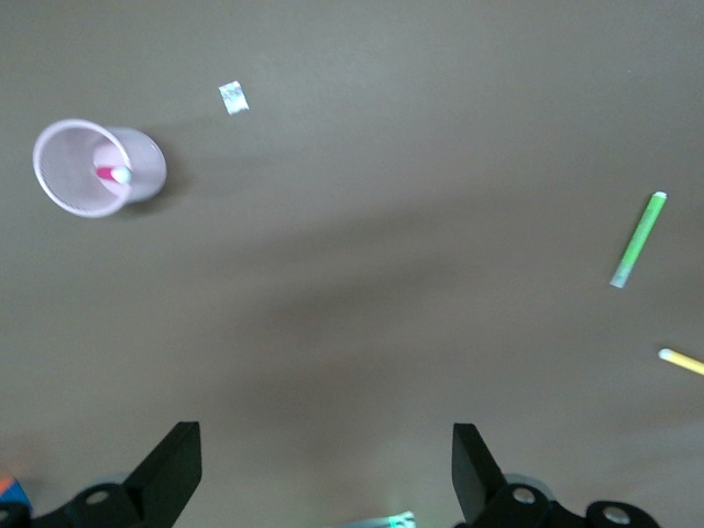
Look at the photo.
in-plane offset from the tool axis to the small scrap	left: 5.1 inches / up: 8.9 inches
planar gripper move to the cup	left: 11.1 inches / up: 4.9 inches
remaining stroke from the jaw tips to the cup	10.5 inches
the small scrap depth along approach from the fingertips	13.3 inches
